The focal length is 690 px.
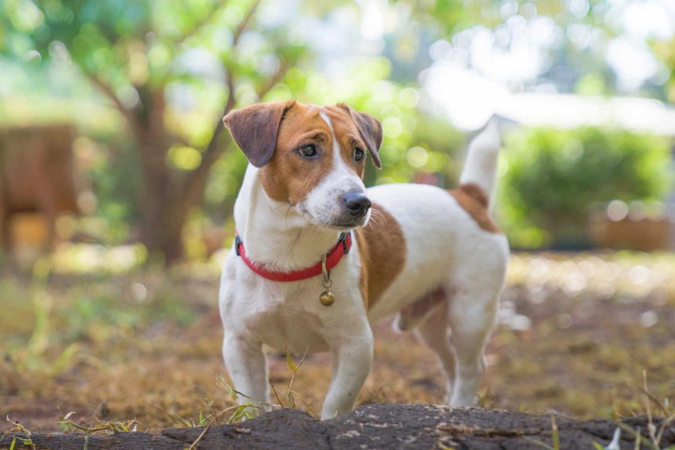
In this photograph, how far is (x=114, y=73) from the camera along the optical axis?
8344mm

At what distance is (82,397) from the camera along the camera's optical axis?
3496 millimetres

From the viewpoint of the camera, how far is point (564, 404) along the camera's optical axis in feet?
13.2

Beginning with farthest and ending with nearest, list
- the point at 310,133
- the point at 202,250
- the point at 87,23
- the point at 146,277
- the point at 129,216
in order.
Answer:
the point at 129,216
the point at 202,250
the point at 146,277
the point at 87,23
the point at 310,133

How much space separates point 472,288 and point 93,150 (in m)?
11.2

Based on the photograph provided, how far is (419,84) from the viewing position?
51.5 ft

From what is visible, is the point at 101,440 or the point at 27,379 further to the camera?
the point at 27,379

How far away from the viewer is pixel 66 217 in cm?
1146

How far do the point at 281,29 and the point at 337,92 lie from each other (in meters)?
2.22

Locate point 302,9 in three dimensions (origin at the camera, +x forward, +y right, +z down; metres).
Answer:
(7.30, -0.37, -2.28)

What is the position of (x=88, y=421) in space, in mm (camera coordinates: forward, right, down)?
(2939, -1060, 835)

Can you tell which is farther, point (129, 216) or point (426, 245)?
point (129, 216)

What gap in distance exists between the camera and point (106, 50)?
25.0ft

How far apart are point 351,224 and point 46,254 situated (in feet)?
27.2

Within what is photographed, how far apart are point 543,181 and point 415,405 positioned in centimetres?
1246

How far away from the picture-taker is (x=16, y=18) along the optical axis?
257 inches

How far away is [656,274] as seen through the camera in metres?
9.35

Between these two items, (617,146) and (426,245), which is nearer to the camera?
(426,245)

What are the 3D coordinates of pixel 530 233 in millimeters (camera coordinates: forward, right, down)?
(14078, 3922, 165)

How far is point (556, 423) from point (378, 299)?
1331 mm

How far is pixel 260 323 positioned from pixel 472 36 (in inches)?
181

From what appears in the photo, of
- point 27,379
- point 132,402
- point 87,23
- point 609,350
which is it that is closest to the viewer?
point 132,402

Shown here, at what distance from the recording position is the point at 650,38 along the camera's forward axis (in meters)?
7.28
